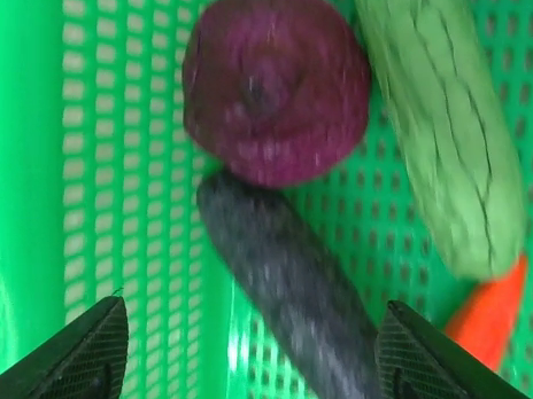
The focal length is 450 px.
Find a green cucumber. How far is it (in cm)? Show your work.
Position in the image: (437, 104)
Opposite edges: (383, 96), (487, 62)
Apparent span = sqrt((487 - 383)^2 + (96 - 62)^2) = 109 px
Physical span ≈ 3.2 cm
Distance = focal length * physical span / apparent span = 450 * 3.2 / 109 = 13.2 cm
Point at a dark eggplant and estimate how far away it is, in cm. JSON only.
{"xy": [293, 299], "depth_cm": 15.2}
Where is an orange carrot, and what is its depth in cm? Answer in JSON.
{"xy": [488, 317], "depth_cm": 15.4}
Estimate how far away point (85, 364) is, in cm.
7.5
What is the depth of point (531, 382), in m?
0.167
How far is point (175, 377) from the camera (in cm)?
18.2
